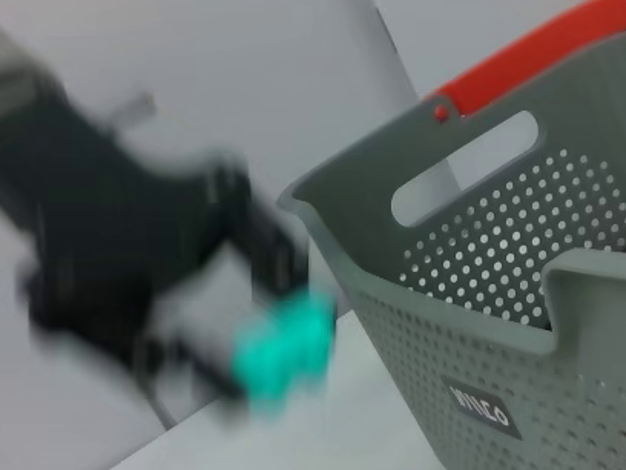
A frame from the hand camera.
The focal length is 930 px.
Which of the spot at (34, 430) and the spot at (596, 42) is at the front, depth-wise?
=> spot at (596, 42)
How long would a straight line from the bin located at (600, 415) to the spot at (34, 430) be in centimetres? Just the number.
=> 58.9
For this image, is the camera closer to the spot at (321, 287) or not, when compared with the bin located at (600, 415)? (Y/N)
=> N.
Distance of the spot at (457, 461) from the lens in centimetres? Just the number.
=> 49.5
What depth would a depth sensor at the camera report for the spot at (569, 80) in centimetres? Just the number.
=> 57.9
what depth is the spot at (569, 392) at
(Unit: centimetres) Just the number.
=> 32.2
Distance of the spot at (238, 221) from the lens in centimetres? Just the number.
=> 40.0
